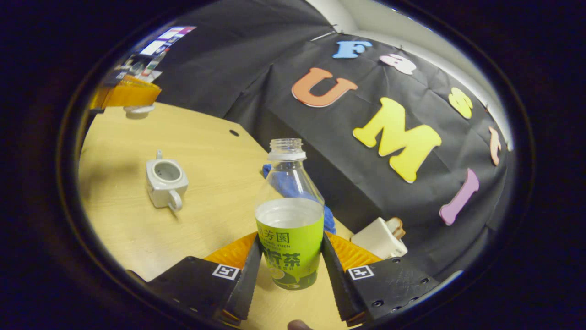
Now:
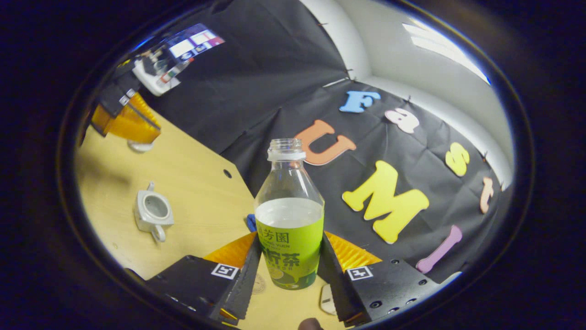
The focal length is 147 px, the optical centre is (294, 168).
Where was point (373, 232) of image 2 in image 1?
[390, 169]
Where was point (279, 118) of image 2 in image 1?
[273, 72]
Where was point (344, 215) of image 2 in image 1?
[358, 152]
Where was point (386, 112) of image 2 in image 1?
[381, 57]
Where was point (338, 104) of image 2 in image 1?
[330, 53]
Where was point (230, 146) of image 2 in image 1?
[230, 109]
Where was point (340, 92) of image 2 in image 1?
[330, 43]
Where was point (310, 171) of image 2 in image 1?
[316, 114]
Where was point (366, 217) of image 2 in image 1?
[381, 153]
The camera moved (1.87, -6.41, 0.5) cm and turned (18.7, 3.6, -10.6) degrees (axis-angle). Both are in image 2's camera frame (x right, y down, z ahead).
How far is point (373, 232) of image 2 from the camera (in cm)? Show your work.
Match in image 1: (390, 169)
Lens distortion: too large to triangulate
Depth by eye ≈ 50.7 cm
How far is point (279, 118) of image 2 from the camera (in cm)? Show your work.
Match in image 1: (273, 72)
Lens distortion: too large to triangulate
Depth by eye ≈ 107.2 cm
